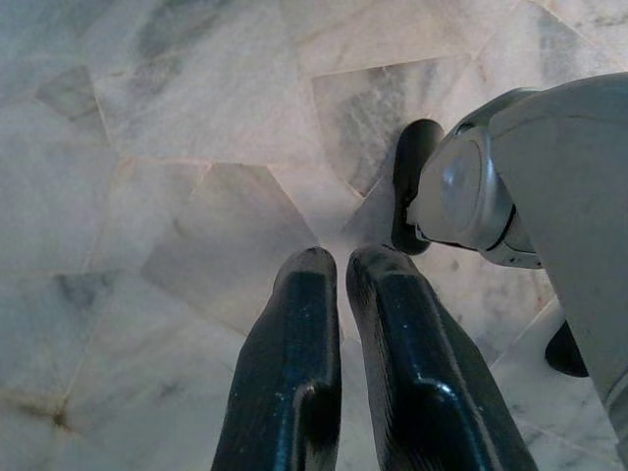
What's the z-distance of the marble floor located at (176,118) from the camera? (in inches) 24.5 inches
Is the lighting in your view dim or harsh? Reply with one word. Dim
If I'm looking through this camera, how far away is the spot at pixel (140,76)? (in inches) 24.4 inches
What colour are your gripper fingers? My gripper fingers are black.
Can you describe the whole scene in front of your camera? I'm looking down at a floor of irregular, pale stone pieces with grey patches and thin seams between them. My two gripper fingers reach in from the bottom edge. On the right is a smooth grey object with rounded parts and dark pieces near the floor, partly cut off by the edge of the view.
